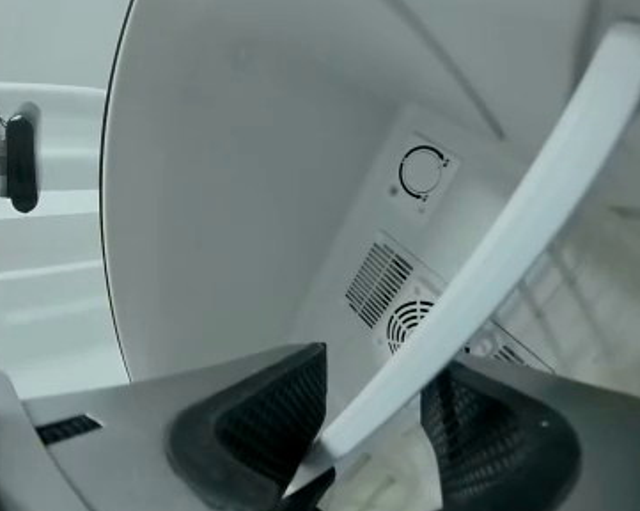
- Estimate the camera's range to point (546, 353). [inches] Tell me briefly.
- Relative to the camera, point (546, 353) sits at a depth of 6.7 inches.
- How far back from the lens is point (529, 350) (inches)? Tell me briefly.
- The z-distance from the camera to point (529, 350) is 7.1 inches.
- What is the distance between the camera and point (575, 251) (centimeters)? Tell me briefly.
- The distance from the camera to point (575, 251) is 14.9 centimeters.
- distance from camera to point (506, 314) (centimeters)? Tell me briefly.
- Looking through the camera, point (506, 314) is about 19.0 centimeters away.
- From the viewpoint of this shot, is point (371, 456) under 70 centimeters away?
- Yes.
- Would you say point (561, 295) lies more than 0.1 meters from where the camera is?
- Yes.
